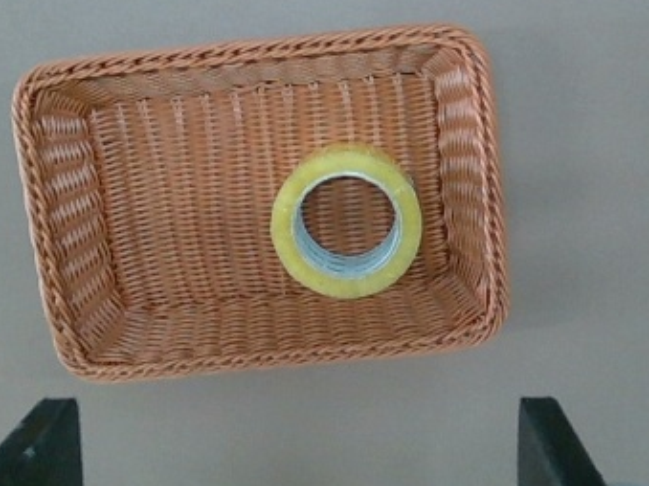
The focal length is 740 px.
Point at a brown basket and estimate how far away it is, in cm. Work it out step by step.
Pixel: (157, 155)
Edges: (30, 224), (499, 181)
Span in pixels = sqrt((499 - 30)**2 + (224 - 181)**2) = 471 px
Physical span ~ 34.0 cm
Distance from the camera = focal length * physical span / span in pixels = 740 * 34.0 / 471 = 53.4 cm
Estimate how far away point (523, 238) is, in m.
0.604
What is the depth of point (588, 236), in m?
0.604
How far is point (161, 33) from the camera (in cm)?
57.7
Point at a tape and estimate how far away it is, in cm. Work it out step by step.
Pixel: (332, 274)
Edges: (278, 256), (412, 189)
Span in pixels = sqrt((412 - 278)**2 + (256 - 189)**2) = 150 px
Physical span ~ 11.2 cm
Distance from the camera = focal length * physical span / span in pixels = 740 * 11.2 / 150 = 55.3 cm
